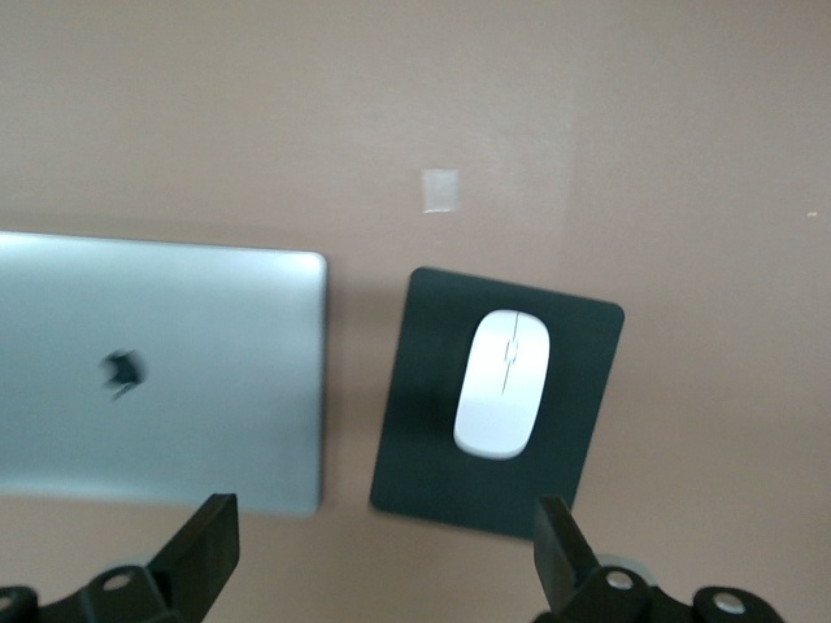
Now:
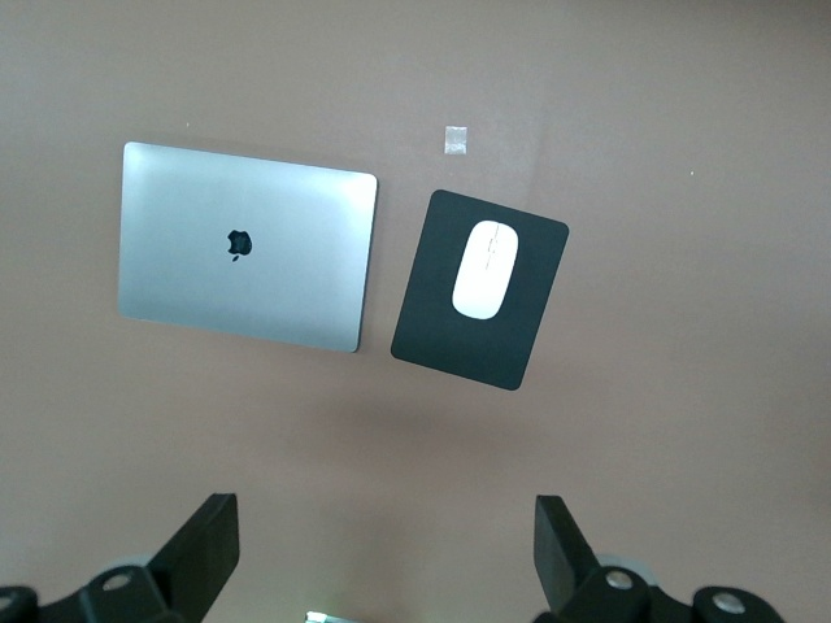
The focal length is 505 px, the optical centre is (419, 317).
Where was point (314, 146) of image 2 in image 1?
[224, 214]
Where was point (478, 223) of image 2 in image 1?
[486, 316]
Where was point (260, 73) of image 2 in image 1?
[129, 109]
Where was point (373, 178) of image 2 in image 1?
[317, 258]
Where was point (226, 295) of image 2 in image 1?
[113, 446]
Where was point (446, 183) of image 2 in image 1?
[431, 256]
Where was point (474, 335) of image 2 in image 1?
[491, 482]
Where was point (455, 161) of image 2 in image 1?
[442, 222]
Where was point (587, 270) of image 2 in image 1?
[657, 372]
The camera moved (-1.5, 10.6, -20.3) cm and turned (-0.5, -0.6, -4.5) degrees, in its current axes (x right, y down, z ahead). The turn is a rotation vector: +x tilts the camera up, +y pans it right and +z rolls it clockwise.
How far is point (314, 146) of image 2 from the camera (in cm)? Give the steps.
In image 1: (224, 214)
Lens distortion: small
Without the rotation = (224, 214) rotated by (0.5, 0.6, 4.5) degrees = (238, 195)
Parallax in x = 238 - 314 = -76 px
Pixels from centre = 238 - 419 = -181 px
Depth = (focal length × move right - pixels from centre × move ahead) / parallax = (505 × (-1.5) - (-181) × (-20.3)) / (-76) = (-757.5 - 3674.3) / (-76) = -4431.8 / (-76) = 58.3 cm
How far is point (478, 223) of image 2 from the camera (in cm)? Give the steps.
In image 1: (486, 316)
Lens distortion: small
Without the rotation = (486, 316) rotated by (0.5, 0.6, 4.5) degrees = (491, 317)
Parallax in y = 317 - 223 = 94 px
Pixels from centre = 317 - 317 = 0 px
Depth = (focal length × move down - pixels from centre × move ahead) / parallax = (505 × 10.6 - 0 × (-20.3)) / 94 = (5353 - 0) / 94 = 5353 / 94 = 56.9 cm
